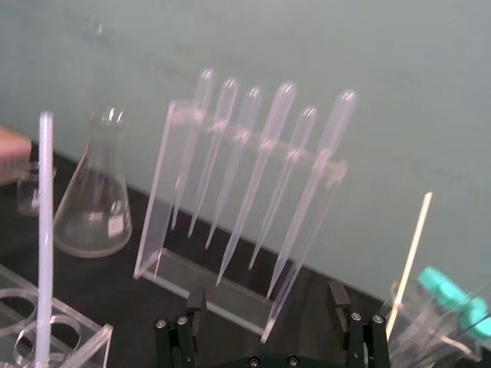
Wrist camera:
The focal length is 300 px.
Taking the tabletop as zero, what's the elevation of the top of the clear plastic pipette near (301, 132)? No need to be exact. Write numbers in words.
two hundred seventeen millimetres
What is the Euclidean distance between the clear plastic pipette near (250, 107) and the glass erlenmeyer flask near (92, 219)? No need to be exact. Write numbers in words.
two hundred four millimetres
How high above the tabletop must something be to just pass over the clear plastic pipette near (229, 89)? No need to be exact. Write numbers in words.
two hundred seventeen millimetres
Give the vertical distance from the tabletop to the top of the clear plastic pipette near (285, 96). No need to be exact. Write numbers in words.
two hundred twenty-eight millimetres
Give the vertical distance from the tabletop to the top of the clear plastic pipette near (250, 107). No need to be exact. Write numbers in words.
two hundred seventeen millimetres
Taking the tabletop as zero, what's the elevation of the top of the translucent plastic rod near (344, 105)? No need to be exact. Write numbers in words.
two hundred thirty-seven millimetres
